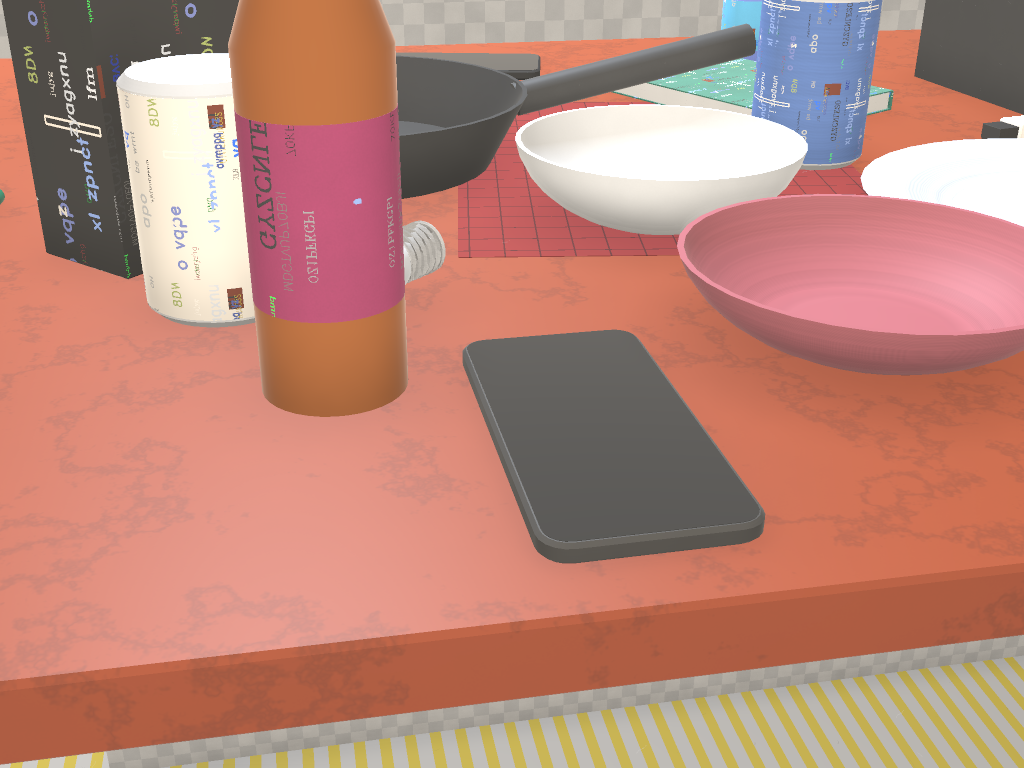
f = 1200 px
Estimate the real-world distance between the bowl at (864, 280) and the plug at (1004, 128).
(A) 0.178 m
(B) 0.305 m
B
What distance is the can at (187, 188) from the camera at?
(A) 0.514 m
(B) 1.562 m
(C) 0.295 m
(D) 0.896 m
A
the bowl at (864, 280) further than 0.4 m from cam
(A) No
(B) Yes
B
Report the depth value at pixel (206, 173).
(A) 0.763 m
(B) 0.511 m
B
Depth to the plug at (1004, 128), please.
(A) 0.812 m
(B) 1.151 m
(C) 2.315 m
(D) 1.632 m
A
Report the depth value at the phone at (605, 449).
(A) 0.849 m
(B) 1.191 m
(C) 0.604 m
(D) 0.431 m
D
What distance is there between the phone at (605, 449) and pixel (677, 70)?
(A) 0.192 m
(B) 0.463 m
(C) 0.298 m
B
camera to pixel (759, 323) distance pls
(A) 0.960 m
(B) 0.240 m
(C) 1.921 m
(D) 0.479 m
D
